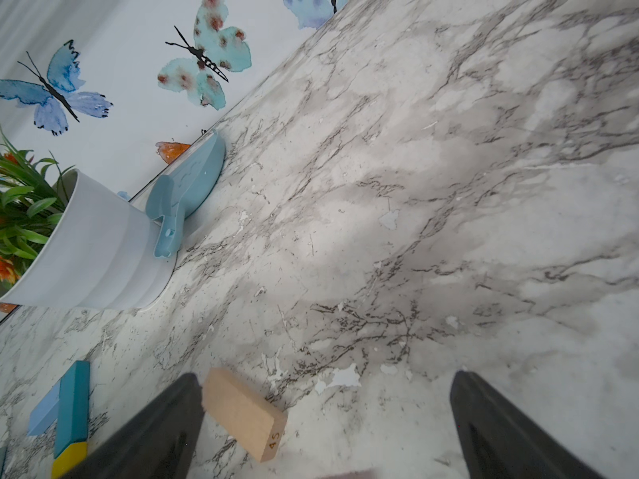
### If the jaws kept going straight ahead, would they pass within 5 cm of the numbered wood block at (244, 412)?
No.

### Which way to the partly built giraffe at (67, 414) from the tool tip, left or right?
Left.

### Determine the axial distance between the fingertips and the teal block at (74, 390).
14 cm.

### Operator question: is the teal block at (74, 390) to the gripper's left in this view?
Yes.

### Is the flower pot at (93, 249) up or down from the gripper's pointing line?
Down.

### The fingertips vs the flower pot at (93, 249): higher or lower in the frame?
Lower.

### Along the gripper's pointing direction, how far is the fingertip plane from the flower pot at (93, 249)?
15 cm.

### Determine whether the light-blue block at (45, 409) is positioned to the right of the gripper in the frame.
No.

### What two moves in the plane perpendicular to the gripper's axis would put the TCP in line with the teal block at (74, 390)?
28 cm to the left; 19 cm down.

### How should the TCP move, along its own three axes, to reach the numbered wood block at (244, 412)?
5 cm to the left; 10 cm down; 5 cm forward.

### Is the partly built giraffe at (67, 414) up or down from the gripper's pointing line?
Down.

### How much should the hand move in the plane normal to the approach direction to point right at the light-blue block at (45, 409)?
33 cm to the left; 23 cm down.

